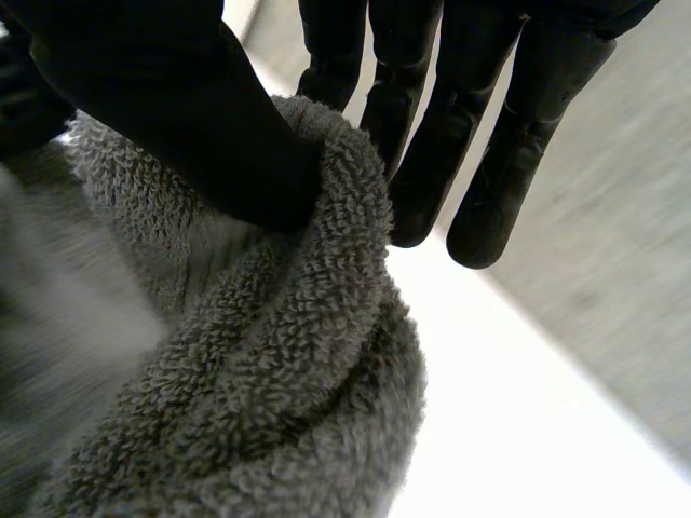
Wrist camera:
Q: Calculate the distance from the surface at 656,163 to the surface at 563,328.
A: 23.0 cm.
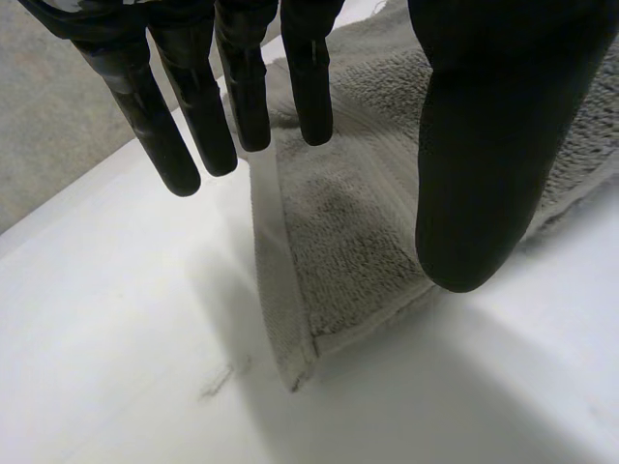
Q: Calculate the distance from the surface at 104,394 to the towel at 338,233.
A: 14.2 cm.
